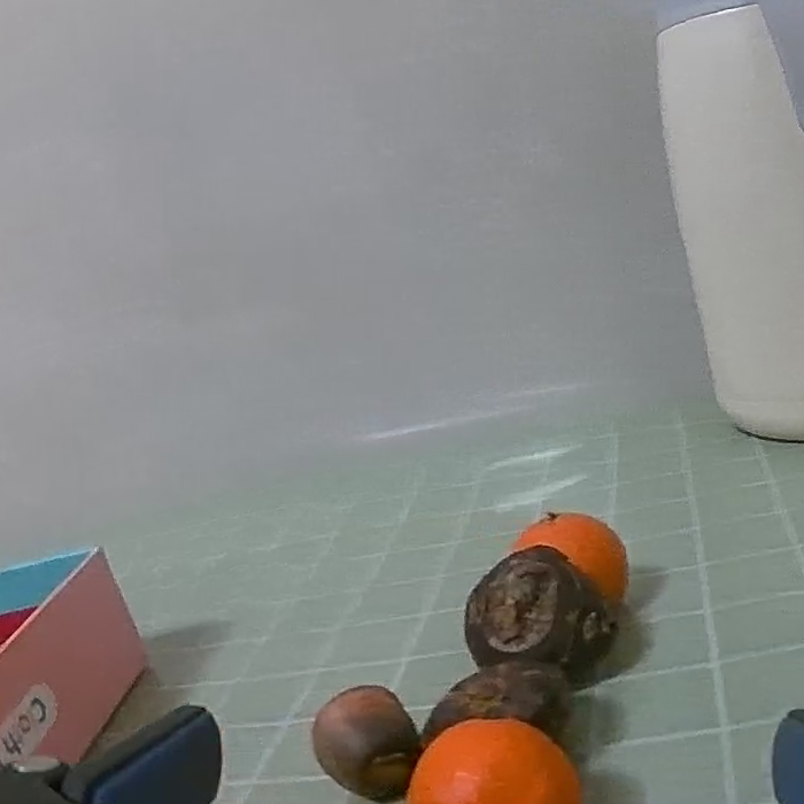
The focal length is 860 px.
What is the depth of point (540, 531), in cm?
28.7
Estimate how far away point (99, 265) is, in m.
0.551
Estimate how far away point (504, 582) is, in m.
0.257
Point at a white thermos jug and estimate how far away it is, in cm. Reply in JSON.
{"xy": [797, 186], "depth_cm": 33.4}
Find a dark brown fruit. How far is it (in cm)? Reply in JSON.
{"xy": [363, 736], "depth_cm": 22.0}
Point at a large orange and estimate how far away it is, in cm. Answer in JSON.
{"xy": [492, 798], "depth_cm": 17.1}
